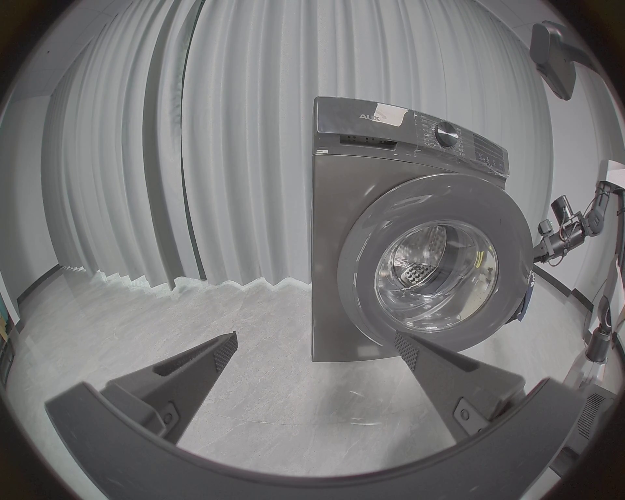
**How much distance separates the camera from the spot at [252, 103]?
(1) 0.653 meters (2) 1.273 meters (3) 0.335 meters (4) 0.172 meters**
1

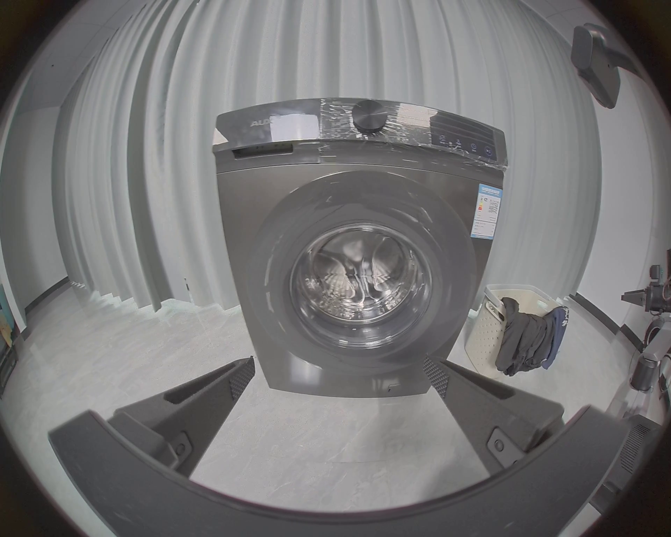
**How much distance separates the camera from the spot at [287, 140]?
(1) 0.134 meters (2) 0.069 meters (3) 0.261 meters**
3

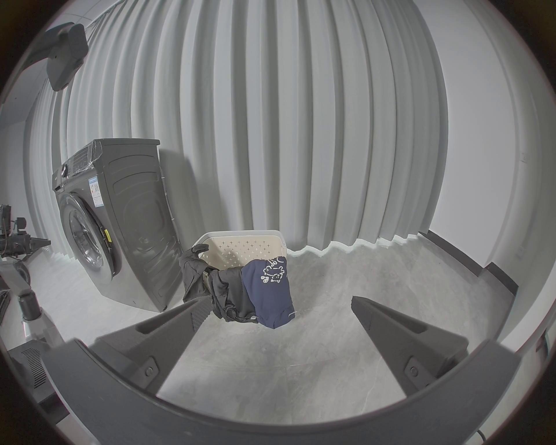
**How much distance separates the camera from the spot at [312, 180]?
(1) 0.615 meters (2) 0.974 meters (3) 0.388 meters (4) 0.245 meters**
2

